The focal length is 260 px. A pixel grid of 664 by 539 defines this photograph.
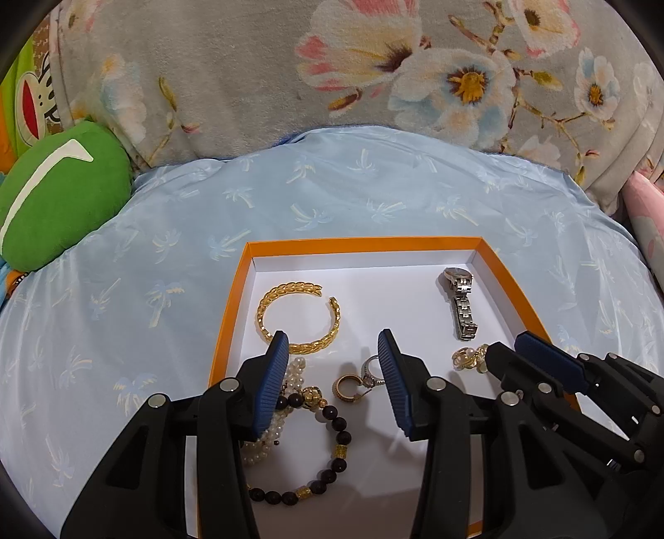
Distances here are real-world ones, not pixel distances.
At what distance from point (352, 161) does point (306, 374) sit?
277 millimetres

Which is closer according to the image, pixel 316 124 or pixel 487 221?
pixel 487 221

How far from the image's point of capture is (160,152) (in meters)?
0.36

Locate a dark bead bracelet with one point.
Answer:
(327, 448)

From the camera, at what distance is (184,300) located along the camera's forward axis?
18.6 cm

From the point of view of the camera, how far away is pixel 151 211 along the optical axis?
27.5 centimetres

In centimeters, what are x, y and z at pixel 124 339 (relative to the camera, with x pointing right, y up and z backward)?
(-17.0, -5.8, -15.2)

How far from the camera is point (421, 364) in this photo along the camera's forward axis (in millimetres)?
88

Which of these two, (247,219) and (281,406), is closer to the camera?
(281,406)

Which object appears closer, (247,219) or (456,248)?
(456,248)

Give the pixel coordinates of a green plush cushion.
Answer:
(62,199)

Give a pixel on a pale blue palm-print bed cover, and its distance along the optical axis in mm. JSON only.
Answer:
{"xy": [373, 195], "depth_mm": 293}

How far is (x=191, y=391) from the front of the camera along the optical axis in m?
0.13

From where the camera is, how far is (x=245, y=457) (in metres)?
0.10

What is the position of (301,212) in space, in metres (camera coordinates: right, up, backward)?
(-0.035, 0.063, -0.279)

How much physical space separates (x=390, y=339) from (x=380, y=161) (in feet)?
0.91

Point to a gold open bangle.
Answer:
[298,317]

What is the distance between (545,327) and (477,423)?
0.565ft

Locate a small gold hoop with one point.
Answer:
[346,388]

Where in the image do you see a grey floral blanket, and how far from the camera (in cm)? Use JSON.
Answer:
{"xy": [257, 71], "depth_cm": 28.0}

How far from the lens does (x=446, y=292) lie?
0.637 ft

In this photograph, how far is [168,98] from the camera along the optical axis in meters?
0.28

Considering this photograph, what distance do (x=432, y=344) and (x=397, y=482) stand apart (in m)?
0.10
